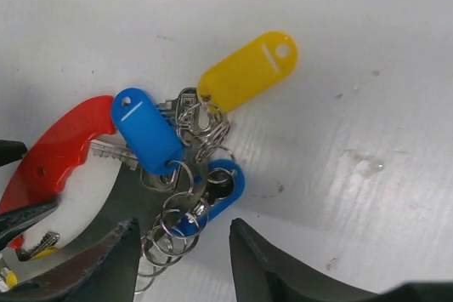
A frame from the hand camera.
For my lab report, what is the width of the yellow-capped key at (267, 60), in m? For the yellow-capped key at (267, 60), the width is 0.021 meters.
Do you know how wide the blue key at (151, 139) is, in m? The blue key at (151, 139) is approximately 0.022 meters in width.
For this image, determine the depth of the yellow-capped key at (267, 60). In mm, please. The yellow-capped key at (267, 60) is at a depth of 148 millimeters.
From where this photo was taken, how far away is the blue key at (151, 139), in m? The depth of the blue key at (151, 139) is 0.159 meters.
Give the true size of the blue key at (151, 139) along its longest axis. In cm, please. The object referred to as the blue key at (151, 139) is roughly 4.9 centimeters long.
